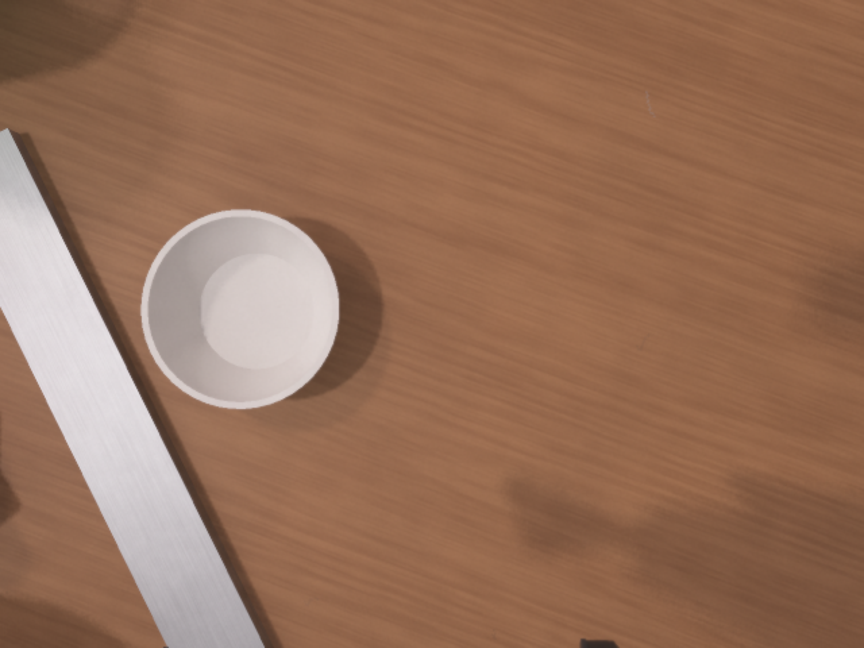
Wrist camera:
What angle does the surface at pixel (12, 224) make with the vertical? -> 90 degrees
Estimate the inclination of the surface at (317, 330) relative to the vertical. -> 32 degrees
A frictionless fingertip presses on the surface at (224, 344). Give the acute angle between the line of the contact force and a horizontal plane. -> 90 degrees
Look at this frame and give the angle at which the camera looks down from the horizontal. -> 88 degrees
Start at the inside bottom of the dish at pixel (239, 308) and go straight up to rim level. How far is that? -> 1.8 cm
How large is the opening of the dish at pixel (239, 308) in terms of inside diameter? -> 5.8 cm
